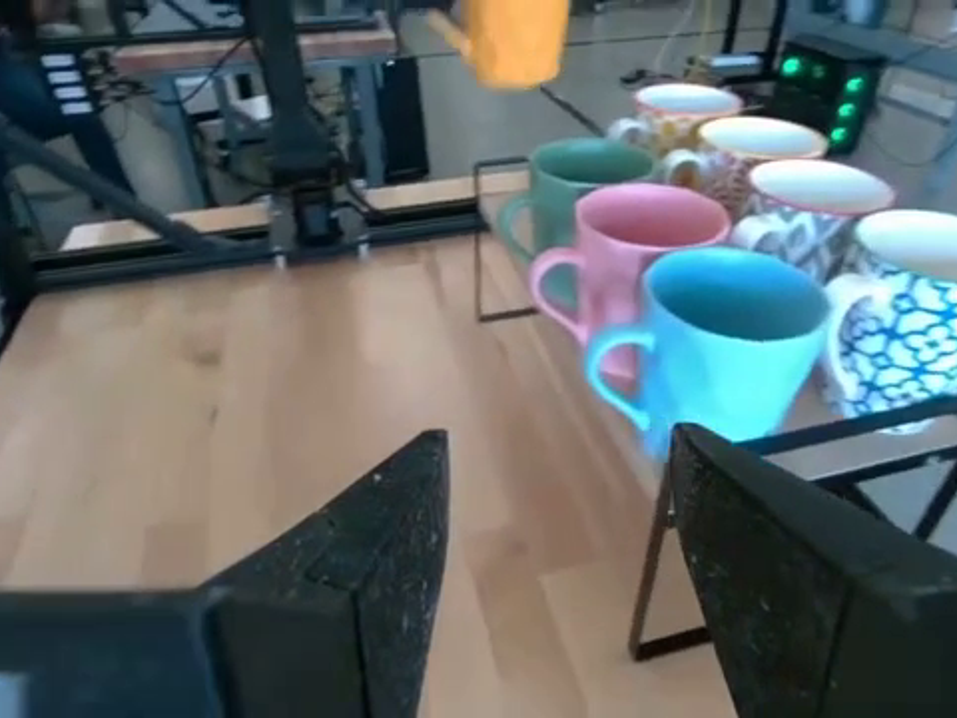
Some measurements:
**Compute the distance from the fingertips to the handle seen at (619, 336). (Unit: centimeters)**
21.0 cm.

**What direction, left or right, puts the gripper in line with the cup seen at (640, 220)?**
Right.

**Which direction and how far sideways to align the fingertips with the mug seen at (912, 348) (centimeters)?**
Right 20.2 cm.

**How far must the end effector move forward until its tips are level with the cup seen at (640, 220) (centimeters)?**
31.1 cm.

**tcp to the mug seen at (912, 348) along the approach axis, how far
(Unit: centimeters)**
21.3 cm.

